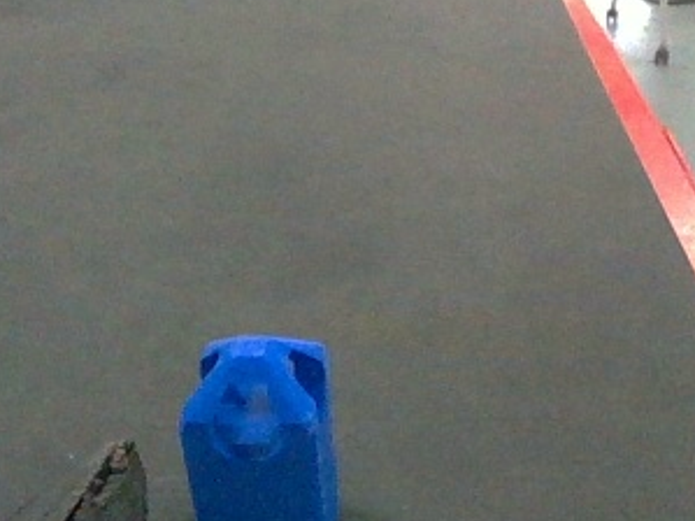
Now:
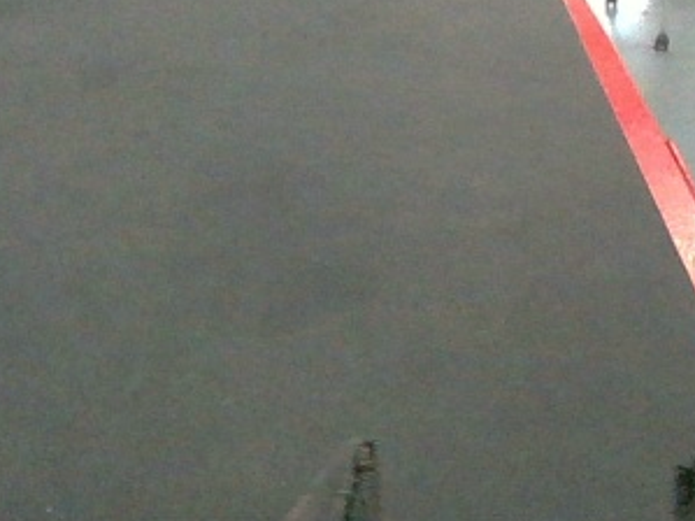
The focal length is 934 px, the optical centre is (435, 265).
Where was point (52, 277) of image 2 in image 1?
[69, 251]
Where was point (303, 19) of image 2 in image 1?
[309, 19]
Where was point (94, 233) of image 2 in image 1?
[109, 212]
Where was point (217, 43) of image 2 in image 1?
[226, 40]
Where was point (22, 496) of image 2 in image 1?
[44, 445]
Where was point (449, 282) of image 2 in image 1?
[454, 256]
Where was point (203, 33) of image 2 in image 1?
[212, 31]
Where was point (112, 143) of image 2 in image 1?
[125, 130]
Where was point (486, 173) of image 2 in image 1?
[489, 158]
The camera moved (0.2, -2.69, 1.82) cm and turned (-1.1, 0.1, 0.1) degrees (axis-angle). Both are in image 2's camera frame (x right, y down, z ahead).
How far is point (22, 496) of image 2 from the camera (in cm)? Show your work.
In image 1: (44, 445)
Lens distortion: small
Corrected for the turn = (44, 445) rotated by (1.1, -0.1, -0.1) degrees = (44, 427)
Parallax in y = 427 - 496 = -69 px
Pixels from centre = 427 - 265 = 162 px
Depth = (focal length * move down - pixels from centre * move ahead) / parallax = (934 * (-2.69) - 162 * 1.82) / (-69) = (-2512.46 - 294.84) / (-69) = -2807.3 / (-69) = 40.7 cm
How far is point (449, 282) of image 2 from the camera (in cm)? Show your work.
In image 1: (454, 256)
Lens distortion: small
Corrected for the turn = (454, 256) rotated by (1.1, -0.1, -0.1) degrees = (452, 238)
Parallax in y = 238 - 282 = -44 px
Pixels from centre = 238 - 265 = -27 px
Depth = (focal length * move down - pixels from centre * move ahead) / parallax = (934 * (-2.69) - (-27) * 1.82) / (-44) = (-2512.46 - (-49.14)) / (-44) = -2463.32 / (-44) = 56.0 cm
